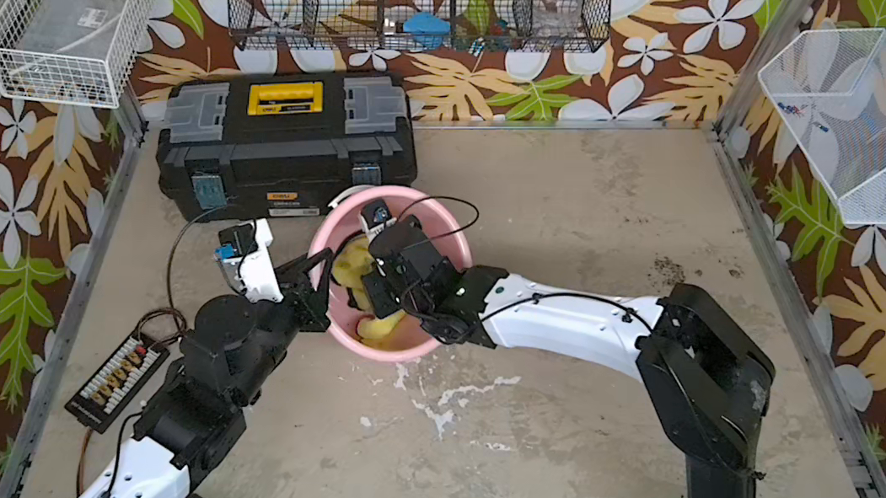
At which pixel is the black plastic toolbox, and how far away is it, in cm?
(271, 142), 96.6 cm
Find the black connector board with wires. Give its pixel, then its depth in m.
(99, 401), 0.870 m
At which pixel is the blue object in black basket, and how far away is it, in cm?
(429, 29), 96.3 cm
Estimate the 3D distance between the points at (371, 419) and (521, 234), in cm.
41.1
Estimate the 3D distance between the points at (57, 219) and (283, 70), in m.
0.463
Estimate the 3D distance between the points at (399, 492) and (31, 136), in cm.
74.1
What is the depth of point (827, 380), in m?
0.954
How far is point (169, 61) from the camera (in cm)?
116.0
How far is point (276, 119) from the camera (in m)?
1.012
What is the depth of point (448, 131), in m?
1.245
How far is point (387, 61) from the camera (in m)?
1.161
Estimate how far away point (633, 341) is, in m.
0.512
